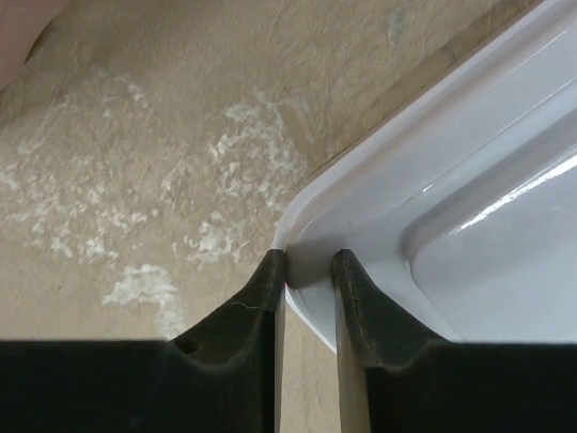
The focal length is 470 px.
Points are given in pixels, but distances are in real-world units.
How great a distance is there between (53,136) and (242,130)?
69 mm

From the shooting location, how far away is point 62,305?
0.20 m

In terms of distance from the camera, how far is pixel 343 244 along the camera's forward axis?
0.14 meters

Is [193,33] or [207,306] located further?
[207,306]

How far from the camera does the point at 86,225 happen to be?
0.591ft

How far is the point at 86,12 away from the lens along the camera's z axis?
0.15 metres

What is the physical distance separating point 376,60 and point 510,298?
0.09m

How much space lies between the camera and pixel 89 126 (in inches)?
6.48

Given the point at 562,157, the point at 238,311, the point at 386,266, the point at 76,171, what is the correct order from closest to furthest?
the point at 238,311 < the point at 562,157 < the point at 386,266 < the point at 76,171

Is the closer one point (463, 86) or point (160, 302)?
point (463, 86)

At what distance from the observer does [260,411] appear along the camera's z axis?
6.8 cm

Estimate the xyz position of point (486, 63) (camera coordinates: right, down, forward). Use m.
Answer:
(0.054, -0.042, 0.123)

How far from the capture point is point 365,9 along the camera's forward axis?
13.5 cm

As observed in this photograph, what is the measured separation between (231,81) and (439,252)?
0.279ft

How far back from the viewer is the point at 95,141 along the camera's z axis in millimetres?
166

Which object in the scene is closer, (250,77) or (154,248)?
(250,77)

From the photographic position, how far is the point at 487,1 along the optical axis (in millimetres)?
128

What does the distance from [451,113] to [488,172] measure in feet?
0.07

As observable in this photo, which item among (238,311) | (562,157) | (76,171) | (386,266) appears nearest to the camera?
(238,311)

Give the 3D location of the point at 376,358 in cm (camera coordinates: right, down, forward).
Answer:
(1.3, 2.0, 6.6)

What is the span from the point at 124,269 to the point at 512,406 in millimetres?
173

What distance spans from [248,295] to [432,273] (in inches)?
2.62

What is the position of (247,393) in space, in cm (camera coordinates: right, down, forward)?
(-0.5, 2.1, 5.5)
